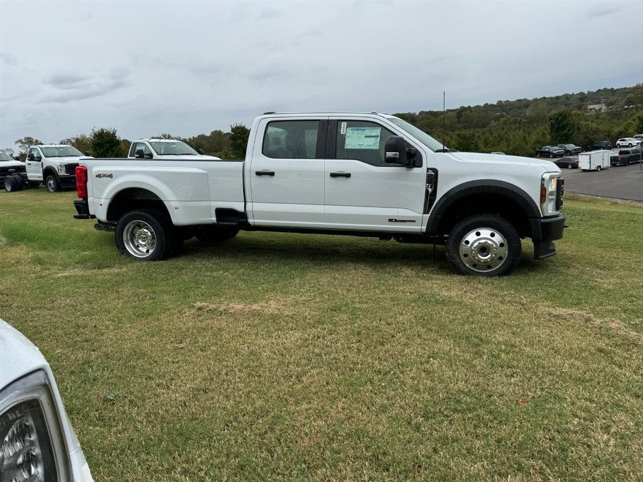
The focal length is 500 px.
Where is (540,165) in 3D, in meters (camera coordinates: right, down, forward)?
(2.54, -0.88, 5.83)

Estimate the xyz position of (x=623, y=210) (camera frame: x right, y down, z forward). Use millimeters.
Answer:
(8269, -833, 13734)

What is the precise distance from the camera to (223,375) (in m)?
3.53

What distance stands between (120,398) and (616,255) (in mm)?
6585

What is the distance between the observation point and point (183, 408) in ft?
10.2

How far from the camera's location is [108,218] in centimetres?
727

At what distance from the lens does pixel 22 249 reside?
7766 millimetres

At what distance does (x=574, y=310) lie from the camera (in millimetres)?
4684

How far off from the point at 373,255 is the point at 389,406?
443cm

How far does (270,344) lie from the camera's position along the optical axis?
4.02 metres

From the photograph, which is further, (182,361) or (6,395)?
(182,361)

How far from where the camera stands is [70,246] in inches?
317

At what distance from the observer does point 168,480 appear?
97.9 inches

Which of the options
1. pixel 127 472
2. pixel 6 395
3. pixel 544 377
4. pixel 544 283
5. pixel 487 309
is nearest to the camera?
pixel 6 395

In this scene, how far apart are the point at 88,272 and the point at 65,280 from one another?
0.47 meters

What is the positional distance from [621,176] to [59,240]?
130 ft

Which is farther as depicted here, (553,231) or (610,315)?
(553,231)

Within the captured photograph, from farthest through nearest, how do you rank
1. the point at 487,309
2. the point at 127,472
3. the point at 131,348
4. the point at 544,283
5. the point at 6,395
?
1. the point at 544,283
2. the point at 487,309
3. the point at 131,348
4. the point at 127,472
5. the point at 6,395

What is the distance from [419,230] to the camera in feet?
20.1

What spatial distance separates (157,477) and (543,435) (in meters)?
2.05

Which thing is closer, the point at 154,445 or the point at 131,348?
the point at 154,445

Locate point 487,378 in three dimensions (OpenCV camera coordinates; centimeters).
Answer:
(112, 93, 339)

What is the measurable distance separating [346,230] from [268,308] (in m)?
1.92
